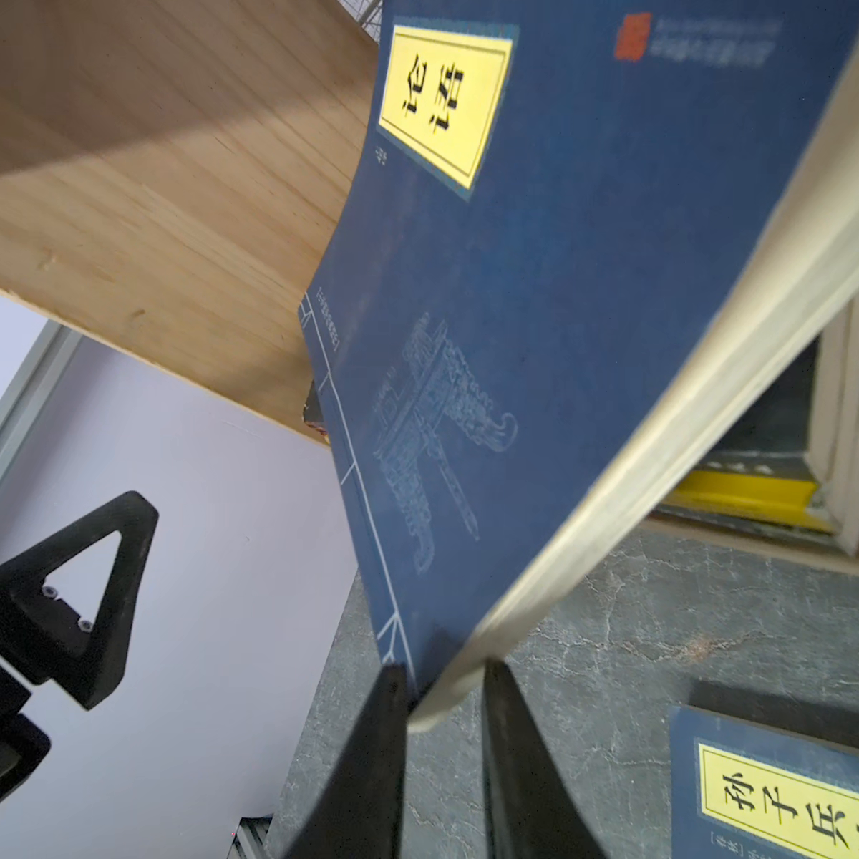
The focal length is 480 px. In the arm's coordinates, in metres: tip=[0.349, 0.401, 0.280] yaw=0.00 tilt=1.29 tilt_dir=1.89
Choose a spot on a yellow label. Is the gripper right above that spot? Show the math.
Yellow label: at (824, 821)
Where the gripper would land: (437, 689)
Gap right in the picture ≈ -0.010 m (measured parallel to the ground, though from here the point appears right of the landing spot)
Gap up in the picture ≈ -0.018 m
Picture right, in the arm's axes = (cos(yaw), sin(yaw)) = (cos(0.00), sin(0.00)) = (1.000, 0.000)
Picture up, in the arm's axes = (-sin(yaw), cos(yaw)) = (0.000, 1.000)
Move = gap right × picture right + gap up × picture up = -0.010 × (1.000, 0.000) + (-0.018) × (0.000, 1.000) = (-0.010, -0.018) m
Target = tip + move = (0.349, 0.401) + (-0.010, -0.018) = (0.339, 0.383) m
Length of the move = √((-0.010)² + (-0.018)²) = 0.021 m
Lined up (within 0.02 m)? 0.021 ≥ 0.02, so no
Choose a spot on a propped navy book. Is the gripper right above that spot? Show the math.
Propped navy book: at (638, 183)
Where the gripper would land: (437, 689)
Gap right in the picture ≈ 0.072 m
Gap up in the picture ≈ 0.053 m
Picture right, in the arm's axes = (cos(yaw), sin(yaw)) = (cos(0.00), sin(0.00)) = (1.000, 0.000)
Picture up, in the arm's axes = (-sin(yaw), cos(yaw)) = (0.000, 1.000)
Move = gap right × picture right + gap up × picture up = 0.072 × (1.000, 0.000) + 0.053 × (0.000, 1.000) = (0.072, 0.053) m
Target = tip + move = (0.349, 0.401) + (0.072, 0.053) = (0.421, 0.454) m
Length of the move = √(0.072² + 0.053²) = 0.089 m
Lined up (within 0.02 m)? 0.089 ≥ 0.02, so no
